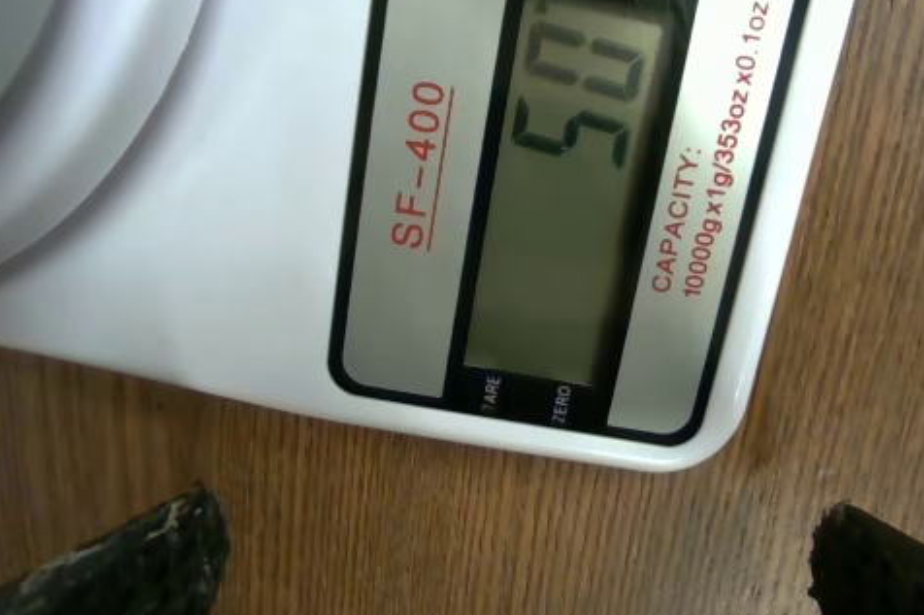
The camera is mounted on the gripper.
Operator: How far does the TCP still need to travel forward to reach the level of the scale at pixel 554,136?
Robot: 17 millimeters
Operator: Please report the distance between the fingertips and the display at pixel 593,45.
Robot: 71 millimeters
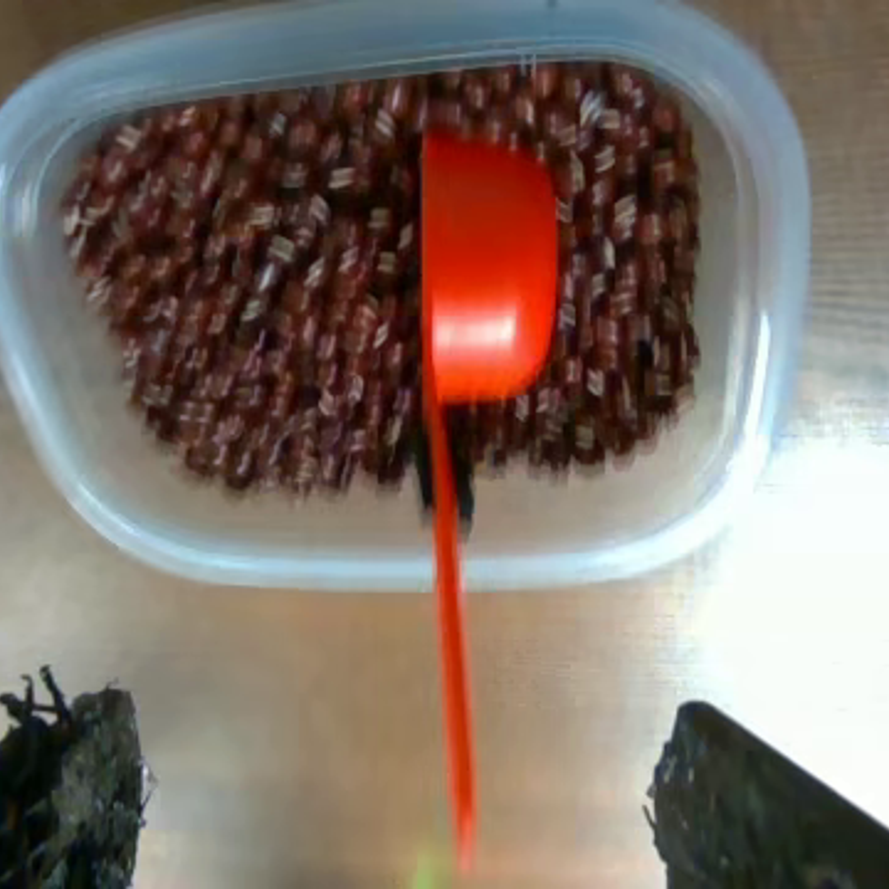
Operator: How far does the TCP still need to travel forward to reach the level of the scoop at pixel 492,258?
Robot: 85 millimeters
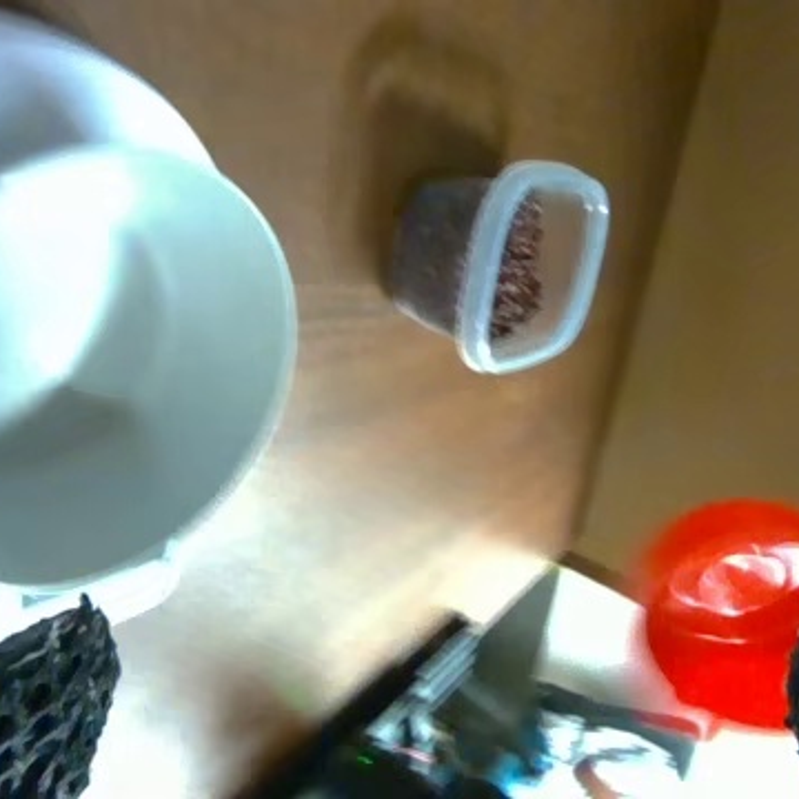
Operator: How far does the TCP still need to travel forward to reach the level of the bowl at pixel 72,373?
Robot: 132 millimeters
